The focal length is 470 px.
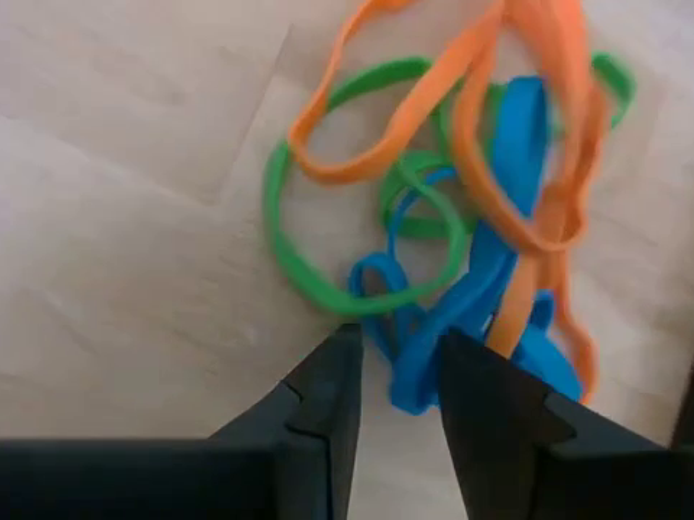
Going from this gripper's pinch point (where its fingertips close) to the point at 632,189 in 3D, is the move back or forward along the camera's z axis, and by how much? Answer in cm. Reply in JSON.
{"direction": "forward", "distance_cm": 3.0}

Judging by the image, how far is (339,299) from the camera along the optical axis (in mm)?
107

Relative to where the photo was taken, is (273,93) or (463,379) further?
(273,93)

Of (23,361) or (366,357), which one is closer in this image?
(23,361)

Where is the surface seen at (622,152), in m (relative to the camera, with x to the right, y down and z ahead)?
(0.083, -0.032, 0.138)

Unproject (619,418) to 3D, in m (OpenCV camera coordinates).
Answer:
(0.082, 0.048, 0.137)

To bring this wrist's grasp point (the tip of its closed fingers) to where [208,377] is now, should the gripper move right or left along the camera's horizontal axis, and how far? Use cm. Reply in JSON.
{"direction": "left", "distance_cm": 4.4}

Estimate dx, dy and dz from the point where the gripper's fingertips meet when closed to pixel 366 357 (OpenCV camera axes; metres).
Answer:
(-0.008, 0.005, 0.006)

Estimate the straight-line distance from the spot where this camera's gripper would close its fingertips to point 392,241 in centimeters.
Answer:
2.5

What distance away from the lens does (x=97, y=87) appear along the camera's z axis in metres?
0.10

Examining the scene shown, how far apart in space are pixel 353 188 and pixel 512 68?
5.4cm

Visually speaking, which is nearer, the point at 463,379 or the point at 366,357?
the point at 463,379

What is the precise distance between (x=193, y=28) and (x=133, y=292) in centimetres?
5.9

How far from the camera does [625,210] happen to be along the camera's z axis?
0.14m

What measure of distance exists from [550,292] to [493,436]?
58 mm

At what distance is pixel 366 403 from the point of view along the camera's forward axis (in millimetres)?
115

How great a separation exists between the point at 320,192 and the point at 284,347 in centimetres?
3.7

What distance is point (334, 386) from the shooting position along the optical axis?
0.236ft

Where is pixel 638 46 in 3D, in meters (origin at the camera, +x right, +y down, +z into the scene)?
(0.089, -0.065, 0.140)

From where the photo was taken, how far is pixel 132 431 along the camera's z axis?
100mm

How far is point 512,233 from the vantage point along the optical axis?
0.10 metres

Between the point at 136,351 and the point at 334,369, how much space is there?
4.8 cm

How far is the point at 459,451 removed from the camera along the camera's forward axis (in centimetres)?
9.1

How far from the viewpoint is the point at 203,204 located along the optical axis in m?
0.10

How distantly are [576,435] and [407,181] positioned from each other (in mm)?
66
